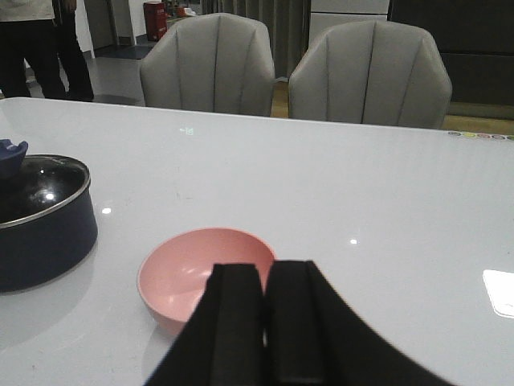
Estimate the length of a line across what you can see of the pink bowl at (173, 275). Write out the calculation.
Real size ~ 12.7 cm
Edge pixels: (145, 301), (260, 239)
Size in pixels = sqrt((260 - 145)**2 + (301 - 239)**2) = 131 px
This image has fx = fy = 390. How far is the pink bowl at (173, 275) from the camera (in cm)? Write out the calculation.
Distance = focal length * real size / size in pixels = 390 * 12.7 / 131 = 37.8 cm
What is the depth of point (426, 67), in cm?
112.9
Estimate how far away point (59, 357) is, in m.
0.362
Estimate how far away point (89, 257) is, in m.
0.484
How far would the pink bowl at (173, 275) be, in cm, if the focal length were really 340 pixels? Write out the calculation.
Distance = focal length * real size / size in pixels = 340 * 12.7 / 131 = 33.0 cm
